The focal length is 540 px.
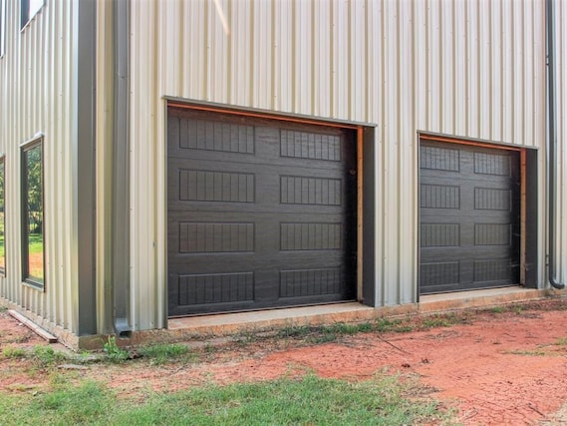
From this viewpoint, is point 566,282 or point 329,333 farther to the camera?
point 566,282

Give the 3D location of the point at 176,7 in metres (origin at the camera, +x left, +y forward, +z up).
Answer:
(1.17, 5.97, 2.26)

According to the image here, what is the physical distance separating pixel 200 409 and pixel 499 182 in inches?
295

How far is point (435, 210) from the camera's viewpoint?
28.2 ft

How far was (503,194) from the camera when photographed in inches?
375

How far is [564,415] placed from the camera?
3.61m

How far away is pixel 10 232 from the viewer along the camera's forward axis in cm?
806

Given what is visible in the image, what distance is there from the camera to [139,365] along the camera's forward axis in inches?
197

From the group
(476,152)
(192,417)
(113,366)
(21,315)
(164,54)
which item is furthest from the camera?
(476,152)

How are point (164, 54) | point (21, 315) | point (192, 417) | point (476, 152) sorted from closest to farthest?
point (192, 417) < point (164, 54) < point (21, 315) < point (476, 152)

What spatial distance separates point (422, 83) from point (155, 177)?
14.2 feet

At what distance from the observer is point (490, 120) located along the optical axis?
8773 mm

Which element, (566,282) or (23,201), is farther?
(566,282)

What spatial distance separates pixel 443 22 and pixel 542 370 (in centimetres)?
555

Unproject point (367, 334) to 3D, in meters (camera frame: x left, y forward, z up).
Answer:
(-1.00, 6.40, -1.44)

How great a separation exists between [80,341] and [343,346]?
8.79ft

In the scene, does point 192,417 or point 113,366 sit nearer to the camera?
point 192,417

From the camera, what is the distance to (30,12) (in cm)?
736

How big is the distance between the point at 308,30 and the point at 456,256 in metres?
4.42

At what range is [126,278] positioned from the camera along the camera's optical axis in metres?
5.57

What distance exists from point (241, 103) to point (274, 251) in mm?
1937

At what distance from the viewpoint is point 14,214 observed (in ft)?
25.4

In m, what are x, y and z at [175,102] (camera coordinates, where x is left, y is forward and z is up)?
(1.19, 6.01, 1.22)
